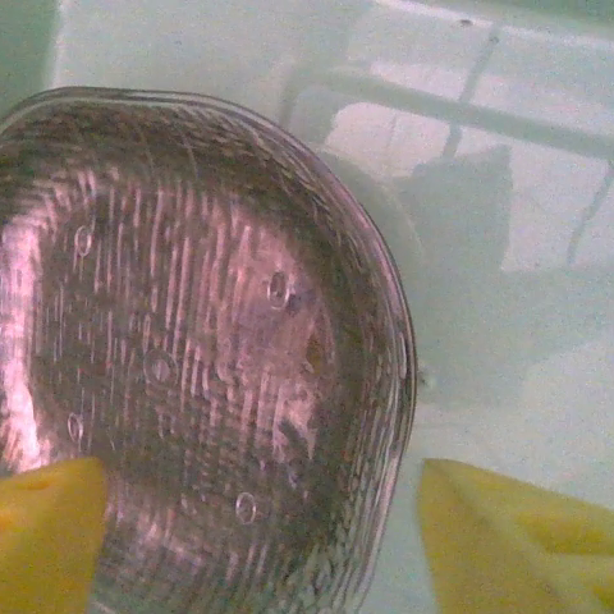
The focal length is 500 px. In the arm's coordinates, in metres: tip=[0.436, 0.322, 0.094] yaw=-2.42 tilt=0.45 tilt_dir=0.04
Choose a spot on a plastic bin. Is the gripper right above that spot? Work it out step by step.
Plastic bin: pixel (514, 319)
Going straight down, the gripper lands at: (341, 373)
Error right in the image: about 0.048 m
Error up in the image: about 0.022 m
Image right, in the arm's axes = (cos(yaw), sin(yaw)) = (cos(-2.42), sin(-2.42)) = (-0.751, -0.661)
Image up, in the arm's axes = (-sin(yaw), cos(yaw)) = (0.661, -0.751)
Move = error right * image right + error up * image up = 0.048 * (-0.751, -0.661) + 0.022 * (0.661, -0.751) = (-0.022, -0.048) m
Target = tip + move = (0.436, 0.322) + (-0.022, -0.048) = (0.414, 0.274) m
Length of the move = sqrt((-0.022)^2 + (-0.048)^2) = 0.053 m
Lined up (within 0.02 m)? 0.053 >= 0.02, so no
